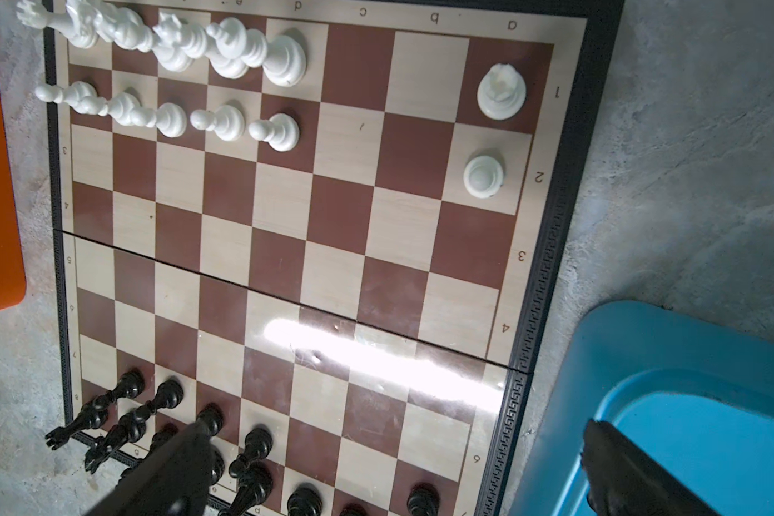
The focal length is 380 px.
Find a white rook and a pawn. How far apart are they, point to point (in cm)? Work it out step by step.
White rook: at (501, 92), depth: about 14.0 cm
Pawn: at (482, 177), depth: about 14.8 cm
Difference in the image plane: about 2.9 cm
Depth difference = 14.8 - 14.0 = 0.8 cm
Total distance = sqrt(difference in the image plane^2 + depth difference^2) = sqrt(2.9^2 + 0.8^2) = 3.0 cm
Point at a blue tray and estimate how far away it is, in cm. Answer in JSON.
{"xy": [769, 450], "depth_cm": 15.3}
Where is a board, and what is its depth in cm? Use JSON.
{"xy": [348, 223], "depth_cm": 17.6}
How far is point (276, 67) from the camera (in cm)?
16.2
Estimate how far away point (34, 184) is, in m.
0.256
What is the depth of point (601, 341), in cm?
14.2
